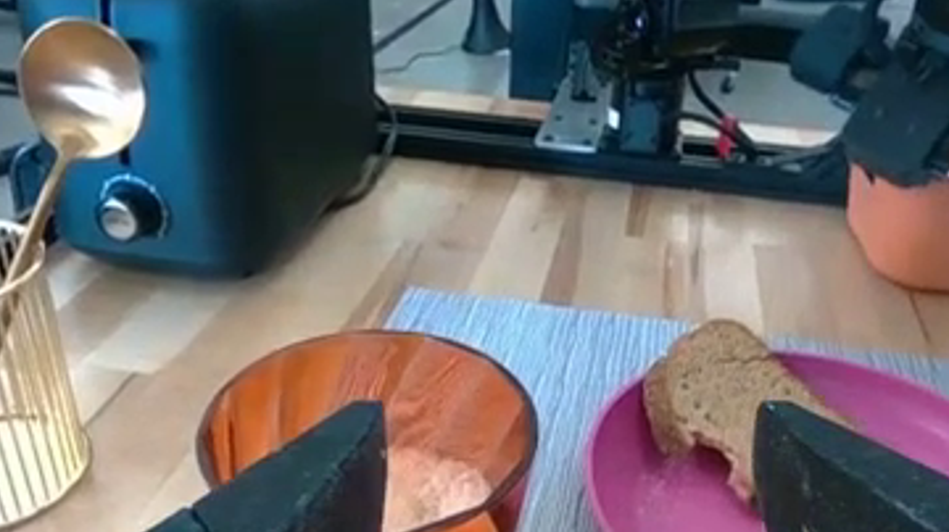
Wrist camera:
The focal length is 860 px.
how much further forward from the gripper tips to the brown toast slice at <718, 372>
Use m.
About 0.261m, forward only.
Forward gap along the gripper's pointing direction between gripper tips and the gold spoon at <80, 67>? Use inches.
That'd be 8.9in.
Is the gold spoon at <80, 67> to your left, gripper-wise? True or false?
True.
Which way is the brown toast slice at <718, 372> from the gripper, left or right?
Going by the photo, right.
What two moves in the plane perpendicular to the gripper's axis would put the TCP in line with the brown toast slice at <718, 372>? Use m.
Go 0.092m right and 0.116m down.
